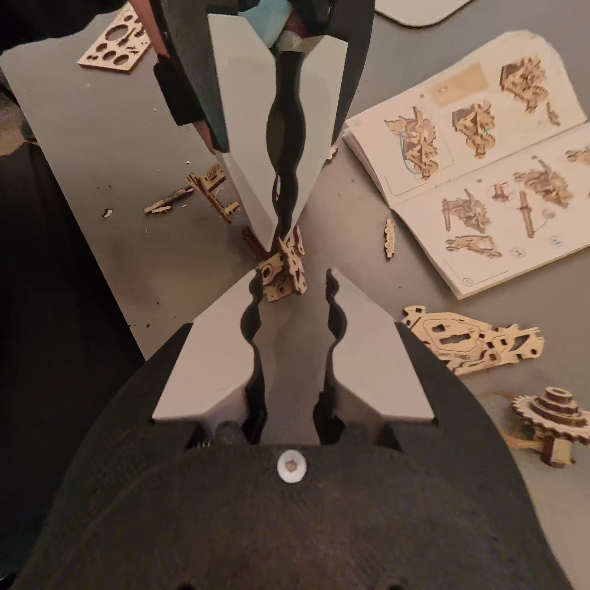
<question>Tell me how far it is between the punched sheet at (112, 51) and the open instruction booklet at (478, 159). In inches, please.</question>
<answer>I get 18.0 in.</answer>
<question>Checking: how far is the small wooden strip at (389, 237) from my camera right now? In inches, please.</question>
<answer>About 7.3 in.</answer>
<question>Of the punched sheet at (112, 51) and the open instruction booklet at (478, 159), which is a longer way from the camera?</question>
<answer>The punched sheet is further.</answer>
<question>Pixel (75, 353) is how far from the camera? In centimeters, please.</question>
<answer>Estimated at 20.0 cm.</answer>
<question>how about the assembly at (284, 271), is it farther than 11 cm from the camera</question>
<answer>yes</answer>
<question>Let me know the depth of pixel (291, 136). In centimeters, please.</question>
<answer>I'd estimate 12.8 cm.</answer>
